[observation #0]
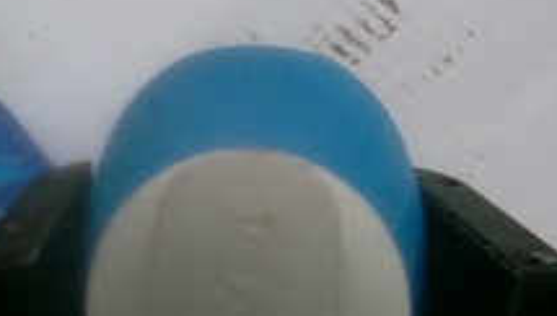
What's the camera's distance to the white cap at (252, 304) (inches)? 3
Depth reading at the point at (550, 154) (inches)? 16
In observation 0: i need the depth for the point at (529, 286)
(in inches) 3
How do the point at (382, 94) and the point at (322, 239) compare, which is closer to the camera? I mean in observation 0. point at (322, 239)
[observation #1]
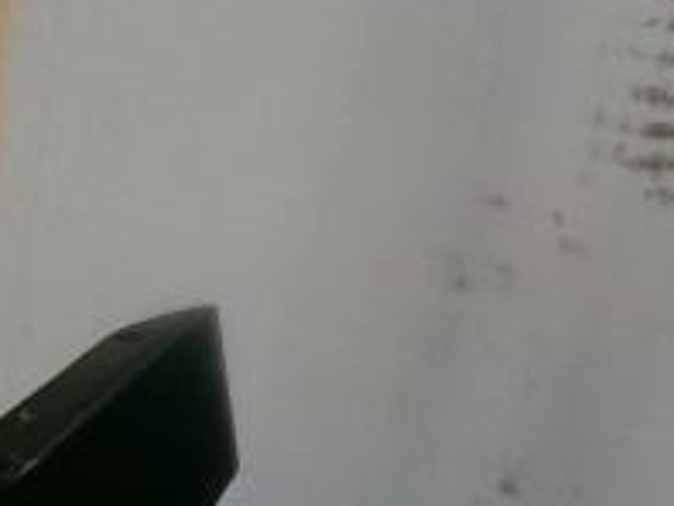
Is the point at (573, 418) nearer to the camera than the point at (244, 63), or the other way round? point at (573, 418)
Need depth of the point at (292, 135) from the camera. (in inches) 11
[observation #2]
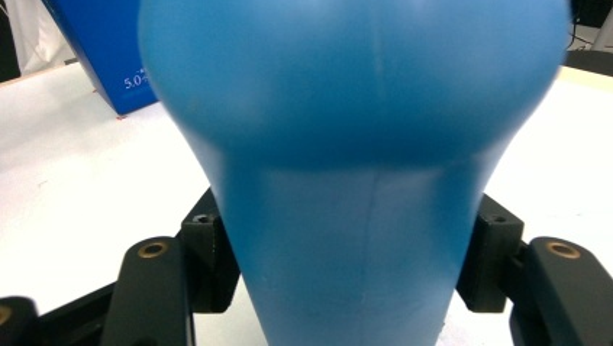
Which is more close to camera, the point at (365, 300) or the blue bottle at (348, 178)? blue bottle at (348, 178)
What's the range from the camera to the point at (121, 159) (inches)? 11
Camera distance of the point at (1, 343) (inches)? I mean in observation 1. 14
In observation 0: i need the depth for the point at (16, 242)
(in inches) 3
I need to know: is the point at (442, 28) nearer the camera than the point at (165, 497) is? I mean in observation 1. Nope
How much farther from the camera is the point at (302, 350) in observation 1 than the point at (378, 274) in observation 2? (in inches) 9
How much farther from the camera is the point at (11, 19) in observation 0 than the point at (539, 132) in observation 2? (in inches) 6
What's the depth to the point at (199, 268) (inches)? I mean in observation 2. 3
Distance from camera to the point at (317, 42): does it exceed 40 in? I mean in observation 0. Nope
